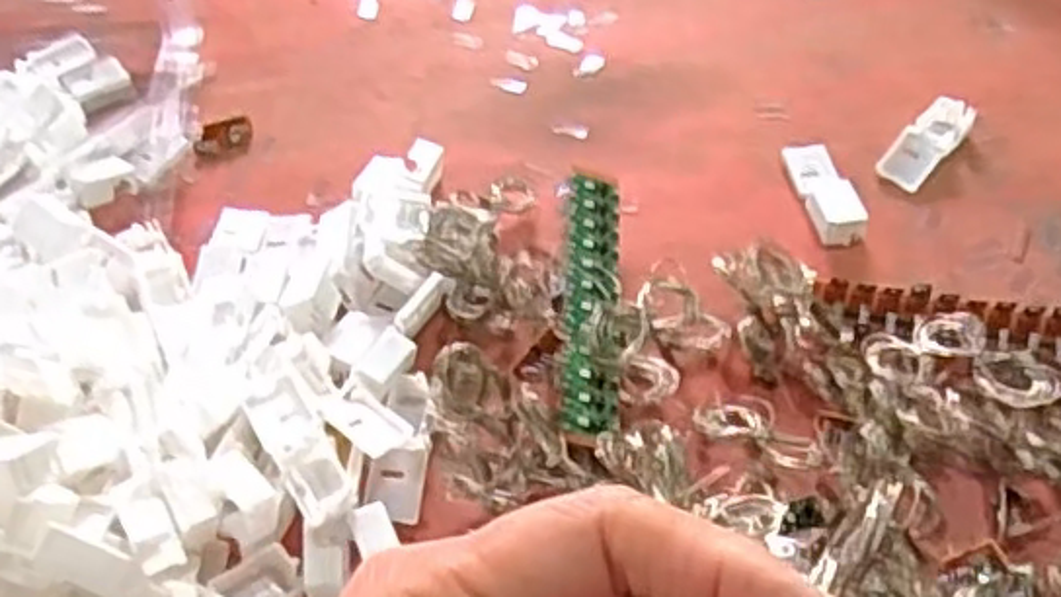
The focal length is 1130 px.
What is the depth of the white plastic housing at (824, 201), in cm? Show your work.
Opposite edges: (802, 145), (852, 244)
Physical span ≈ 4.6 cm
Apparent span = sqrt((852 - 802)^2 + (244 - 145)^2) = 111 px
Depth = focal length * physical span / apparent span = 1130 * 4.6 / 111 = 46.8 cm
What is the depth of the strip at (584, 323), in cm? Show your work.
Opposite edges: (591, 174), (588, 443)
Physical span ≈ 9.9 cm
Apparent span = sqrt((591 - 588)^2 + (443 - 174)^2) = 269 px
Depth = focal length * physical span / apparent span = 1130 * 9.9 / 269 = 41.6 cm
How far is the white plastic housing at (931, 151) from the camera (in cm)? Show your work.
Opposite edges: (965, 101), (888, 182)
Physical span ≈ 4.8 cm
Apparent span = sqrt((965 - 888)^2 + (182 - 101)^2) = 112 px
Depth = focal length * physical span / apparent span = 1130 * 4.8 / 112 = 48.4 cm
